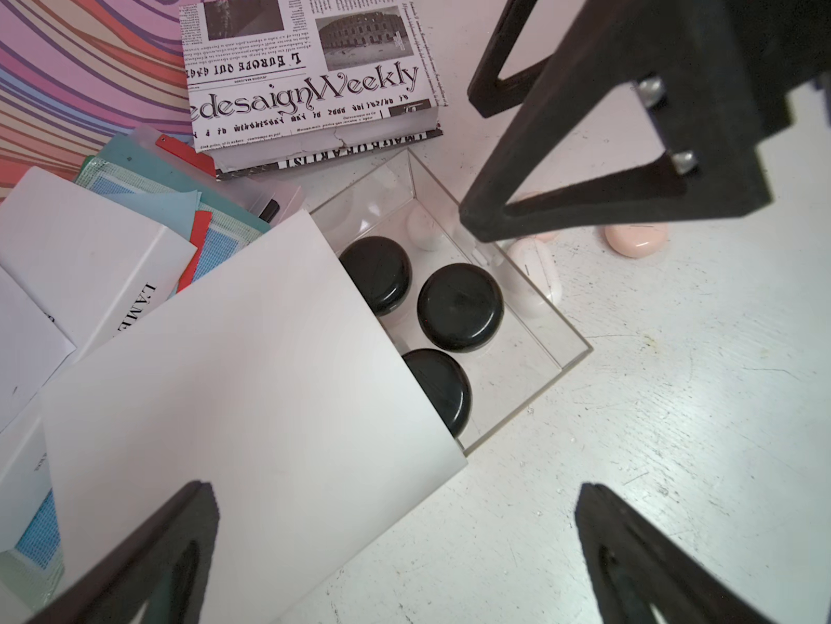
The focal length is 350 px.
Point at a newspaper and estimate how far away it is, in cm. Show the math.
Position in the image: (291, 66)
Edge pixels: (187, 79), (426, 41)
Span in the image = sqrt((426 - 187)^2 + (79 - 41)^2) = 242 px
Real span ≈ 24.9 cm
Distance from the camera = focal length * real span / span in the image = 350 * 24.9 / 242 = 36.0 cm
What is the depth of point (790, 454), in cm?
24.6
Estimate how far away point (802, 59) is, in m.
0.073
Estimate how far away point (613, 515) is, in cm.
8.2
